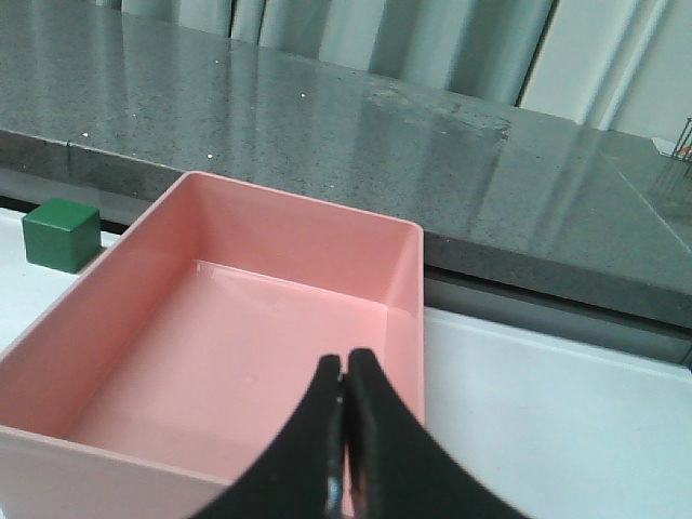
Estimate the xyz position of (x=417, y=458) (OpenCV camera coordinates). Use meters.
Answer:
(0.010, 0.029, 0.073)

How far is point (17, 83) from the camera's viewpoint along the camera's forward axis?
0.645 m

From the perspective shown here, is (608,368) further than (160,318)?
Yes

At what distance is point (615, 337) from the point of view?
23.14 inches

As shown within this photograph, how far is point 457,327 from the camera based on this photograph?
1.886 ft

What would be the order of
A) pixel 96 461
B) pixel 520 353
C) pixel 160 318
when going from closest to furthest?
pixel 96 461 < pixel 160 318 < pixel 520 353

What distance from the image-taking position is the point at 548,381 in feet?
1.738

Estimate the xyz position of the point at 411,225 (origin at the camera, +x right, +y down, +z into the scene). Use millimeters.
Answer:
(68, -21, 524)

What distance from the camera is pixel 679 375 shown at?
1.912 feet

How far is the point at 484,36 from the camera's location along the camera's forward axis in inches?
42.66

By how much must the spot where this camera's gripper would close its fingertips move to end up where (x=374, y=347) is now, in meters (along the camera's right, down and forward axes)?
(0.028, 0.064, 0.393)

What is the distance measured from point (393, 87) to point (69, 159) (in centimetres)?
66.9

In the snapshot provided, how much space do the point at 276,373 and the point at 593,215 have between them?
458 mm

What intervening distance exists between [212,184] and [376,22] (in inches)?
27.66

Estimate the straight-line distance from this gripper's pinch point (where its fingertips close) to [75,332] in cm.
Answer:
30.2

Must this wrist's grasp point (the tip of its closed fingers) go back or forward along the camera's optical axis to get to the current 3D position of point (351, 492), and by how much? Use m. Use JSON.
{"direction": "back", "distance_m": 0.021}

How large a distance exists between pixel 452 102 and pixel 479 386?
684 mm

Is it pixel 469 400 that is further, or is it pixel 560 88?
pixel 560 88

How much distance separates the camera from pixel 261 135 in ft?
2.207

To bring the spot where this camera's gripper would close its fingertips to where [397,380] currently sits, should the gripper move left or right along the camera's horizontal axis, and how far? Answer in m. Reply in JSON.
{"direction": "right", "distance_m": 0.039}

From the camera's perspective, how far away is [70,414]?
0.370 meters

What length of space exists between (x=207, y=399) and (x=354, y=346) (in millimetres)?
148

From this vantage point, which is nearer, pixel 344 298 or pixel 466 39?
pixel 344 298

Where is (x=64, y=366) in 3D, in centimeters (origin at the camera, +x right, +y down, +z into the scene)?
(-18.1, 7.8, 35.0)

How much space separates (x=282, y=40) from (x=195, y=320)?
0.798 meters

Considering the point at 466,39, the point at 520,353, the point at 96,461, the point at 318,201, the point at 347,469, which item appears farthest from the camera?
the point at 466,39

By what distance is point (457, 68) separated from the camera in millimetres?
1118
